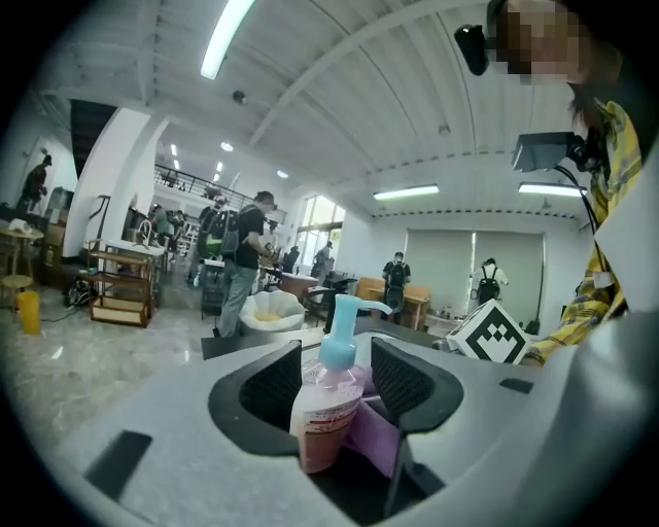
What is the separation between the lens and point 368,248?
4859 millimetres

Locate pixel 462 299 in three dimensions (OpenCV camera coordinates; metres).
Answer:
(3.024, 0.823, 3.075)

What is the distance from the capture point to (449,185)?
2.388 meters

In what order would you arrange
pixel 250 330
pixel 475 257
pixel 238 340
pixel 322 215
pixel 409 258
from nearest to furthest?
pixel 238 340
pixel 250 330
pixel 475 257
pixel 409 258
pixel 322 215

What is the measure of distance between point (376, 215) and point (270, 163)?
3434 millimetres

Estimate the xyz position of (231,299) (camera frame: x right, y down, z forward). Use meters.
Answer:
(-0.992, 0.327, 1.297)

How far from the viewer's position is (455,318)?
9.652ft

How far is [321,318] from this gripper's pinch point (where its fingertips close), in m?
2.863

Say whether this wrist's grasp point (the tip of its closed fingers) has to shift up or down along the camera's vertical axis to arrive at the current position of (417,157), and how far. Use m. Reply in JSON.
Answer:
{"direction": "up", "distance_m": 1.740}

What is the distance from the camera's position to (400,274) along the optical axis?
2798mm

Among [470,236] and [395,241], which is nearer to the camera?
[470,236]

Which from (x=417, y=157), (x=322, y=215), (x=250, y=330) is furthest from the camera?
(x=322, y=215)

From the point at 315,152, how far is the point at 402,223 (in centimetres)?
303.7

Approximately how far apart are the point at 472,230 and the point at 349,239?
11.985 ft

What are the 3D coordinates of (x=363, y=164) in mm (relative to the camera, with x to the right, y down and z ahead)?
(503, -1808, 2495)

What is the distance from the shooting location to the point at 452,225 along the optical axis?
3.314m

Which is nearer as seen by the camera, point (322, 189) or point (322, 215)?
point (322, 189)

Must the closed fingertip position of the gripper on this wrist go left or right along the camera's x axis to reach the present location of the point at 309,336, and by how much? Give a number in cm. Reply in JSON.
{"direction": "left", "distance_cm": 9.4}

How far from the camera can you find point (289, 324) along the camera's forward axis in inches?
65.30

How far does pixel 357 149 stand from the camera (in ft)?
7.091

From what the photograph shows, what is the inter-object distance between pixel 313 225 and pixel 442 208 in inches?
174.36

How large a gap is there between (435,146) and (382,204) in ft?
7.364

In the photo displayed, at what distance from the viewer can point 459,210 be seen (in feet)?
10.124

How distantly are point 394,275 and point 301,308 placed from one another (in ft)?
5.927

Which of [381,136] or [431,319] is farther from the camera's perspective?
[431,319]

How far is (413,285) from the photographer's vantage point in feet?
12.918

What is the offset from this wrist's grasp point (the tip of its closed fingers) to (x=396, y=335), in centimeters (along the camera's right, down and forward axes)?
(26.2, 25.9, 52.1)
